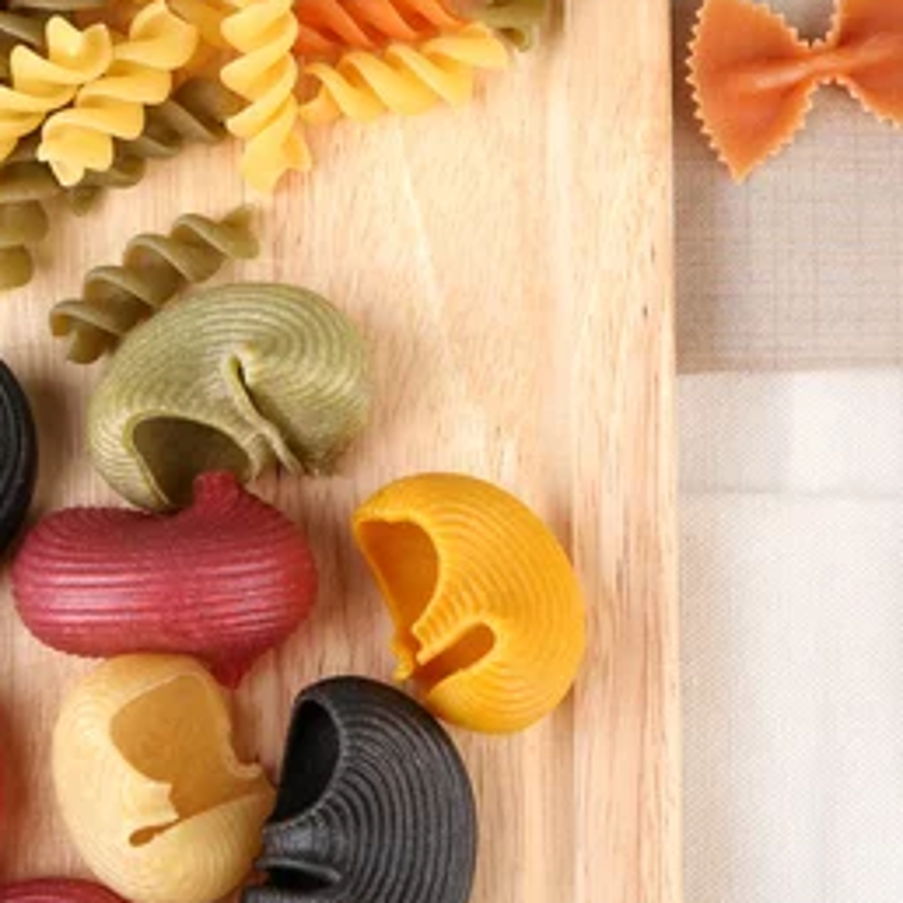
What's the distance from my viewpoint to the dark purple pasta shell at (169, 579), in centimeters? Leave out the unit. 40.1
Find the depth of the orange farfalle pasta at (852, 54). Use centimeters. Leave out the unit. 45.4
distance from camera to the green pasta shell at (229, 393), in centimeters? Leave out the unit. 40.8
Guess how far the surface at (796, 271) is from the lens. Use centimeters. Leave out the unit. 45.5
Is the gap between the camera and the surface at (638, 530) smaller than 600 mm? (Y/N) Y
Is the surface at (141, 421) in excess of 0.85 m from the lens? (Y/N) N
